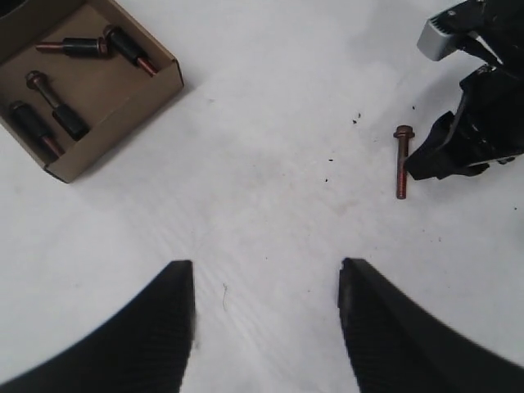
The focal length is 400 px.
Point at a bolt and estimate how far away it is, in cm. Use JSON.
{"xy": [404, 133], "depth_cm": 40.7}
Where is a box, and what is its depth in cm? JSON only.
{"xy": [110, 92], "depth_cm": 40.5}
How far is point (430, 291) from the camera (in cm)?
37.3
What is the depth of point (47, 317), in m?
0.351
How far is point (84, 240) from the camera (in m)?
0.369
